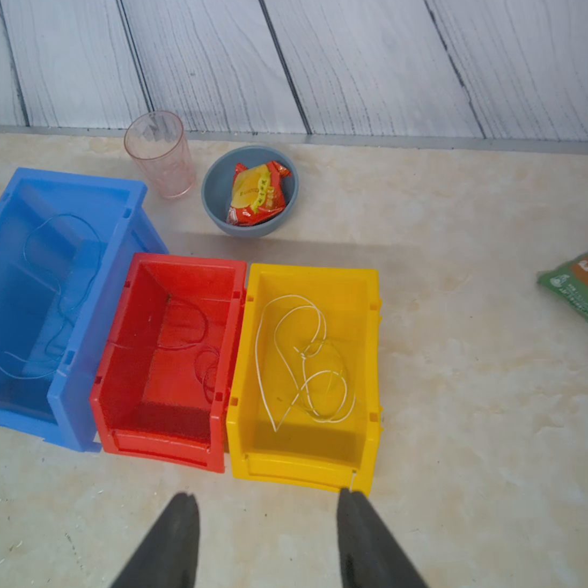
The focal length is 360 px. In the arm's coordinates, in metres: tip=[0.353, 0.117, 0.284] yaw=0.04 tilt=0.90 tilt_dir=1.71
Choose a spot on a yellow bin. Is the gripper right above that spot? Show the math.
Yellow bin: pixel (296, 469)
Spot straight below the gripper: (305, 481)
Offset right in the picture ~ -0.008 m
Offset up in the picture ~ 0.008 m
Picture right, in the arm's axes = (cos(yaw), sin(yaw)) = (cos(0.04), sin(0.04)) = (0.999, 0.040)
Picture up, in the arm's axes = (-sin(yaw), cos(yaw)) = (-0.040, 0.999)
Move = offset right * picture right + offset up * picture up = -0.008 * (0.999, 0.040) + 0.008 * (-0.040, 0.999) = (-0.008, 0.008) m
New position = tip + move = (0.353, 0.117) + (-0.008, 0.008) = (0.345, 0.125) m
Distance to move = sqrt((-0.008)**2 + 0.008**2) = 0.011 m
Lined up (within 0.02 m)? 0.011 < 0.02, so yes
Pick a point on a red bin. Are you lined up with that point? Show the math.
Red bin: pixel (162, 446)
Spot straight below the gripper: (305, 481)
Offset right in the picture ~ -0.128 m
Offset up in the picture ~ 0.026 m
Picture right, in the arm's axes = (cos(yaw), sin(yaw)) = (cos(0.04), sin(0.04)) = (0.999, 0.040)
Picture up, in the arm's axes = (-sin(yaw), cos(yaw)) = (-0.040, 0.999)
Move = offset right * picture right + offset up * picture up = -0.128 * (0.999, 0.040) + 0.026 * (-0.040, 0.999) = (-0.129, 0.021) m
New position = tip + move = (0.353, 0.117) + (-0.129, 0.021) = (0.224, 0.138) m
Distance to move = sqrt((-0.129)**2 + 0.021**2) = 0.131 m
Lined up (within 0.02 m)? 0.131 >= 0.02, so no
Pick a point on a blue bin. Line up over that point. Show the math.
Blue bin: pixel (6, 412)
Spot straight below the gripper: (305, 481)
Offset right in the picture ~ -0.281 m
Offset up in the picture ~ 0.053 m
Picture right, in the arm's axes = (cos(yaw), sin(yaw)) = (cos(0.04), sin(0.04)) = (0.999, 0.040)
Picture up, in the arm's axes = (-sin(yaw), cos(yaw)) = (-0.040, 0.999)
Move = offset right * picture right + offset up * picture up = -0.281 * (0.999, 0.040) + 0.053 * (-0.040, 0.999) = (-0.283, 0.042) m
New position = tip + move = (0.353, 0.117) + (-0.283, 0.042) = (0.070, 0.159) m
Distance to move = sqrt((-0.283)**2 + 0.042**2) = 0.286 m
Lined up to begin with (within 0.02 m)? 0.286 >= 0.02, so no
